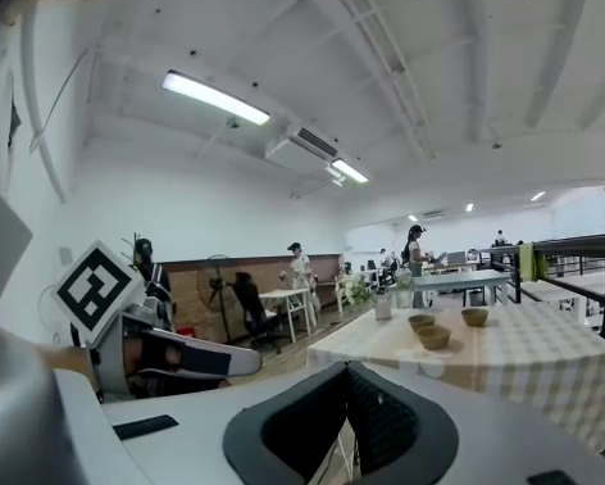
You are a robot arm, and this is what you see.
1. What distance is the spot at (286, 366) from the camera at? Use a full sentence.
The depth of the spot at (286, 366) is 195 centimetres.
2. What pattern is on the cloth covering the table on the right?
The cloth has a checked pattern of pale and beige squares.
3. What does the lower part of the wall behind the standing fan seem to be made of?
Brick
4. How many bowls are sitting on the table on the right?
Three bowls
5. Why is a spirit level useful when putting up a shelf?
Its bubble shows whether the shelf is perfectly horizontal.
